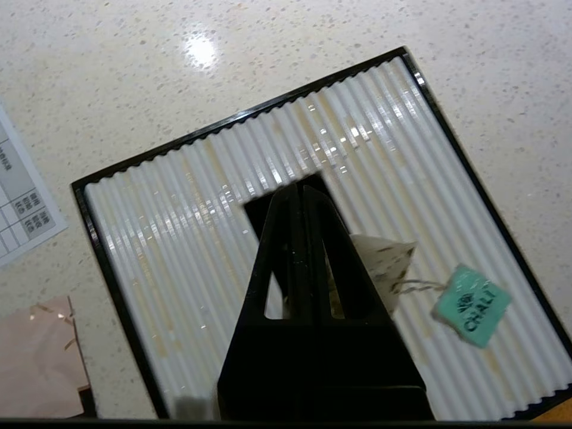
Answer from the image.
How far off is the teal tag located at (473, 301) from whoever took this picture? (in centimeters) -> ~12.5 cm.
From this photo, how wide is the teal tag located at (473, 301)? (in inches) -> ~0.8 in.
